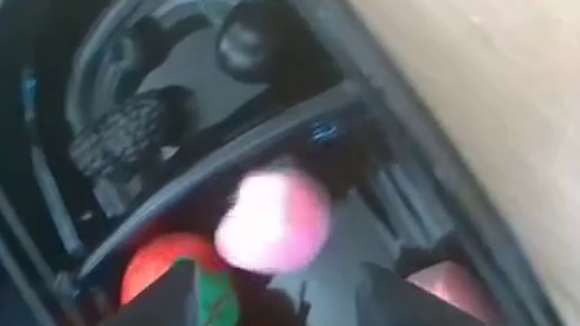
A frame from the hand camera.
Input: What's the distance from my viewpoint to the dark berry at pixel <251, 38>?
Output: 0.148 metres
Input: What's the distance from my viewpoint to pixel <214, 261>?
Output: 0.179 metres
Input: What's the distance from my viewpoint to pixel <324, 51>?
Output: 0.117 metres
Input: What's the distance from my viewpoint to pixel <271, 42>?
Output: 0.147 metres
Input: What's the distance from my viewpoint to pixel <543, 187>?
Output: 0.152 metres
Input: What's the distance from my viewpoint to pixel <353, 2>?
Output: 0.157 metres
